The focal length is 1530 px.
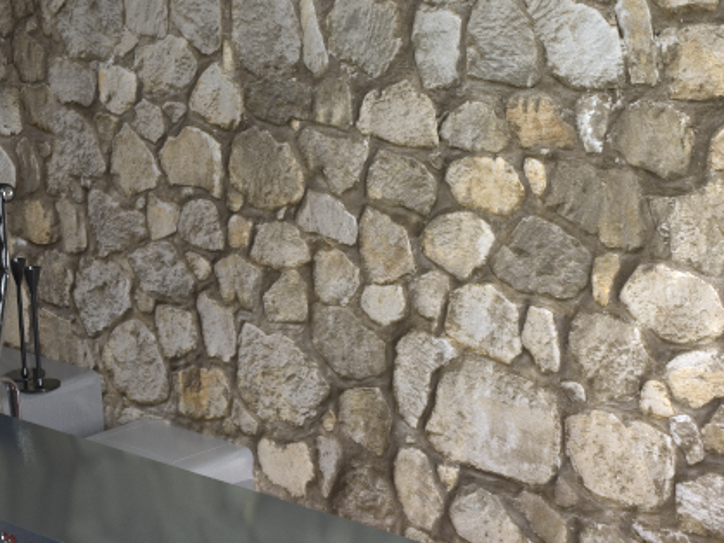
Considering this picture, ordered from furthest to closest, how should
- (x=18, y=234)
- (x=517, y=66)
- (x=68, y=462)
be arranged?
(x=18, y=234), (x=517, y=66), (x=68, y=462)

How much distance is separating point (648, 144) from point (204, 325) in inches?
51.3

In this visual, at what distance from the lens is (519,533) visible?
3020mm

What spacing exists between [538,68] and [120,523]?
112 centimetres

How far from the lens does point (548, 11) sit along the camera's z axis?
8.93 feet

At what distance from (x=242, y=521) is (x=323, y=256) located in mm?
1153

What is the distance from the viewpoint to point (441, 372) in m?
3.08

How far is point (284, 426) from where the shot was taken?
3.44m

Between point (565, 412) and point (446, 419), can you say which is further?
point (446, 419)

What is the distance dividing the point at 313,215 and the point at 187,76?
0.47 m

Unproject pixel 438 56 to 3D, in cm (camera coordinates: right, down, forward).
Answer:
(14, -41, 292)

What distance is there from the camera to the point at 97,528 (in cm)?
217

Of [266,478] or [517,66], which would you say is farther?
[266,478]

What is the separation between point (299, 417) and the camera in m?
3.41

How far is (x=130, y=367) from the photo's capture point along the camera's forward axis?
3792 millimetres

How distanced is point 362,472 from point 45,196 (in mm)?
1157

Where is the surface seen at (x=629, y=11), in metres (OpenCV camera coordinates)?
(0.46, -0.45, 2.60)

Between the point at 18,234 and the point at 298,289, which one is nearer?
the point at 298,289

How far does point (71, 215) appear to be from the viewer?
12.6ft

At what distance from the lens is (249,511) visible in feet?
7.20

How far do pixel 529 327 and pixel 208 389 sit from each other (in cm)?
98

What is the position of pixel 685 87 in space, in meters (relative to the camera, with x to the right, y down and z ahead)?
(0.55, -0.31, 2.56)

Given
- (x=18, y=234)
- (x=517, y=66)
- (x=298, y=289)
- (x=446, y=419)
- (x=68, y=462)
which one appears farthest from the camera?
(x=18, y=234)
